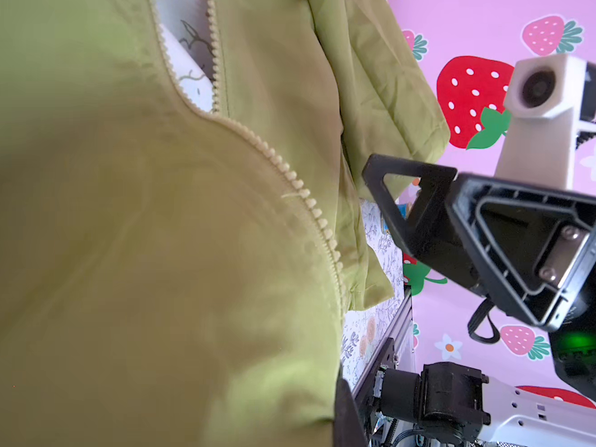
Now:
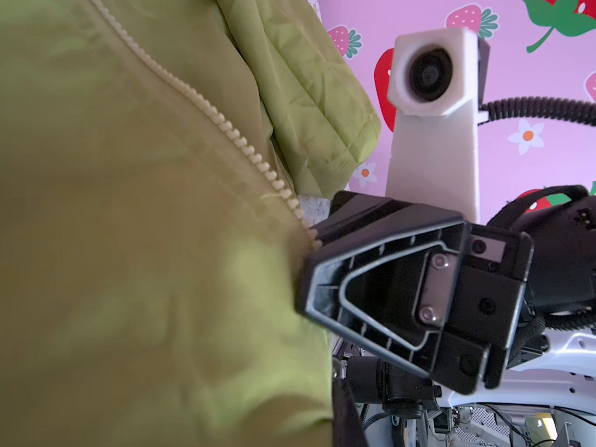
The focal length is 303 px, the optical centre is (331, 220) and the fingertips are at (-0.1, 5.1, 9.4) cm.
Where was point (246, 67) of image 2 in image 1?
[328, 64]
